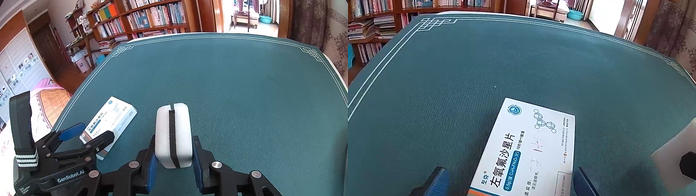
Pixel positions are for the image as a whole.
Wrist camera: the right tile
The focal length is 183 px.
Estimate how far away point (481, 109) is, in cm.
17.4
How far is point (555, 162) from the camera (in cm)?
12.3
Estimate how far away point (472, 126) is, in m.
0.161
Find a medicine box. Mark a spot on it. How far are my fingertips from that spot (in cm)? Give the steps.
Where the fingertips would meet: at (512, 166), depth ~ 13.1 cm
Medicine box: at (526, 165), depth ~ 11.9 cm
Ahead = object depth - fingertip depth = 11.9 - 13.1 = -1.2 cm
Right of the fingertips ~ 0.9 cm
Down from the fingertips ~ -0.4 cm
Total distance = sqrt(ahead**2 + right**2 + down**2) = sqrt((-1.2)**2 + 0.9**2 + (-0.4)**2) = 1.6 cm
